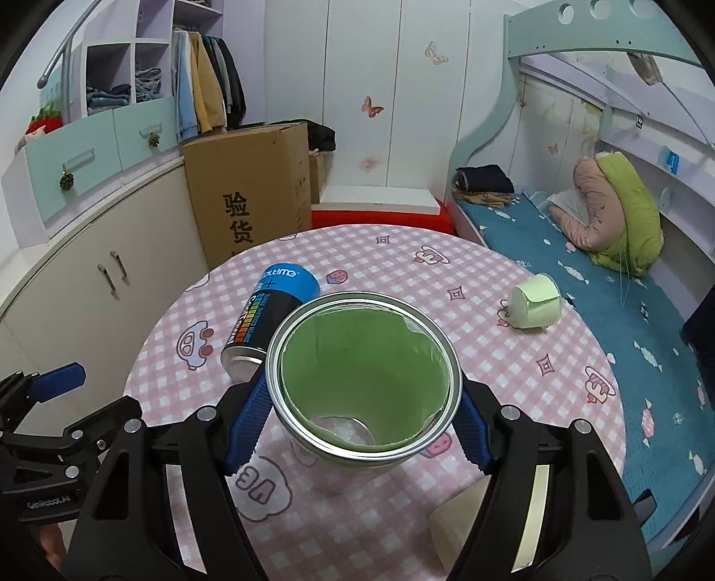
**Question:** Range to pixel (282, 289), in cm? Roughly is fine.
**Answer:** The distance from the camera to pixel (282, 289) is 23 cm.

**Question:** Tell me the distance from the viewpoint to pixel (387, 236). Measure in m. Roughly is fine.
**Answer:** The distance from the camera to pixel (387, 236) is 0.44 m.

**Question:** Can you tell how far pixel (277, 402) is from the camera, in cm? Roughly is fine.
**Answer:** Pixel (277, 402) sits 8 cm from the camera.

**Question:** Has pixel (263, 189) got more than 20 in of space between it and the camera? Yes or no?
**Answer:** yes

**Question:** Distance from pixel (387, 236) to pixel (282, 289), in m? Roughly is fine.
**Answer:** Taking depth into account, pixel (282, 289) and pixel (387, 236) are 0.25 m apart.

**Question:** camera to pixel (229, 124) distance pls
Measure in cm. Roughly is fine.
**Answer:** The camera sees pixel (229, 124) at a depth of 117 cm.

